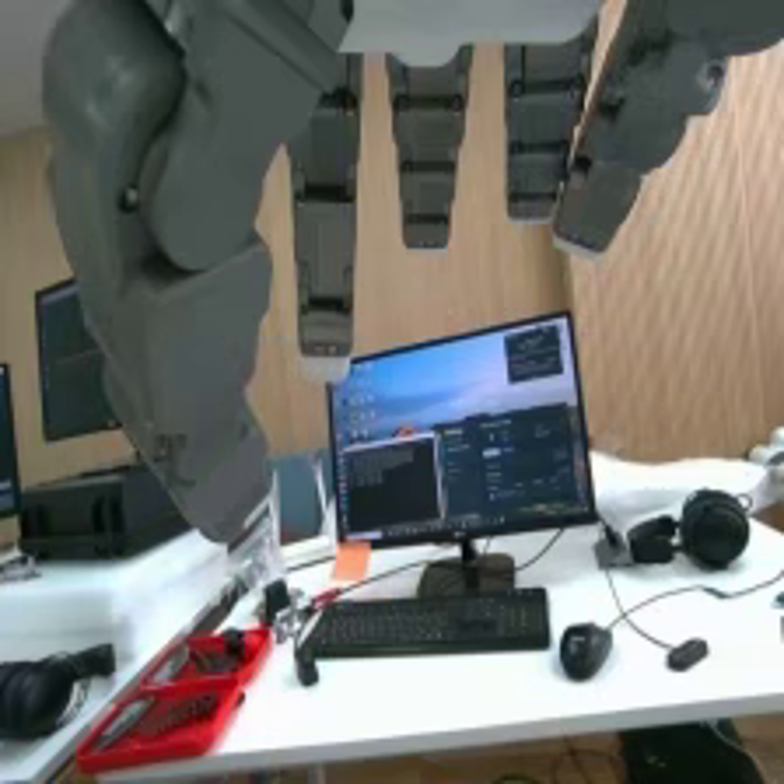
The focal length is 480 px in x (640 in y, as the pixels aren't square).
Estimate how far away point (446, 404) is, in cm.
104.2
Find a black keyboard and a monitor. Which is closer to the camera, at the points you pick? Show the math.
Black keyboard: pixel (516, 617), depth ≈ 83.4 cm
Monitor: pixel (75, 404), depth ≈ 128.9 cm
Compare the depths: 83.4 < 128.9
Closer to the camera: black keyboard
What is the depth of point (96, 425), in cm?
125.8
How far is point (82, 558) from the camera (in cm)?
111.3
